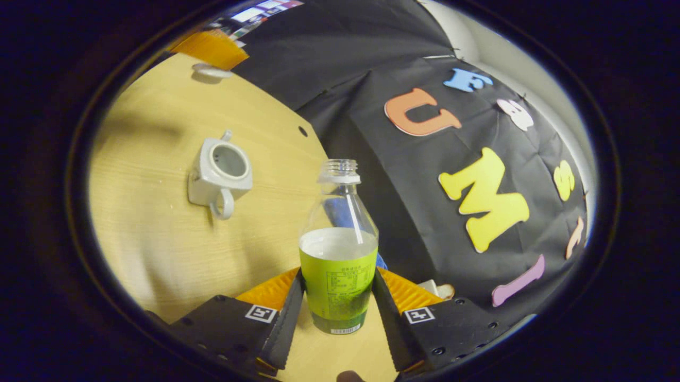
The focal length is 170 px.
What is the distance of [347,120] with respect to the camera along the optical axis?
0.771 m

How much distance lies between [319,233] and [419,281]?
58.8 cm

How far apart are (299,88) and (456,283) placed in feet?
4.314

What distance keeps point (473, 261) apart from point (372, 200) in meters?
0.480

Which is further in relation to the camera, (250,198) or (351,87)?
(351,87)

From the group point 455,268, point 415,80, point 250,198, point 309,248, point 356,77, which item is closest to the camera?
point 309,248

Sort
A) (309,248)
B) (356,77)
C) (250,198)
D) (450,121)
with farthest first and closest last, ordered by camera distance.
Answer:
(356,77) → (450,121) → (250,198) → (309,248)

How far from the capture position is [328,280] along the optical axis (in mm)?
103

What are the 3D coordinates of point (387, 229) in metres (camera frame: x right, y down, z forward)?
(0.169, 0.144, 0.596)

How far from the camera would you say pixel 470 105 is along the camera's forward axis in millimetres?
572

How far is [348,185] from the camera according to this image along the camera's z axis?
11.8 cm

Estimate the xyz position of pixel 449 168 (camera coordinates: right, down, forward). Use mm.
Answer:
(416, -116, 558)

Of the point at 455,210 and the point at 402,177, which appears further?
the point at 402,177

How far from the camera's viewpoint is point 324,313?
111 mm

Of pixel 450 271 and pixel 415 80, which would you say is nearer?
pixel 450 271

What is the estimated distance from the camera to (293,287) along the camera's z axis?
98 mm

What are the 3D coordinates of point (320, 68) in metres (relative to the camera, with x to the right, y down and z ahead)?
(-0.120, -0.831, 0.710)

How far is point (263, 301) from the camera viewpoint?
0.076m

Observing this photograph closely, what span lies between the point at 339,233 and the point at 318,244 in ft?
0.054

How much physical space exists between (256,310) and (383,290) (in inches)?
3.25

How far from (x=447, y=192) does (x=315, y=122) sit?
0.763m

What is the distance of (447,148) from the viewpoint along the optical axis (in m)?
0.576

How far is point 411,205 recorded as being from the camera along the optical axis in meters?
0.579
